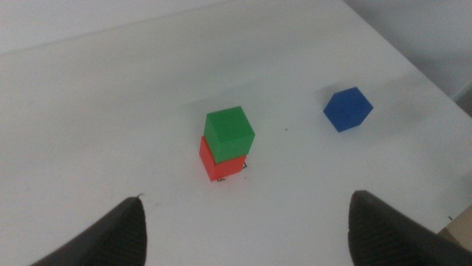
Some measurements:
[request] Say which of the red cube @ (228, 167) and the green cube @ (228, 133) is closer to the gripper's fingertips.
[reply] The green cube.
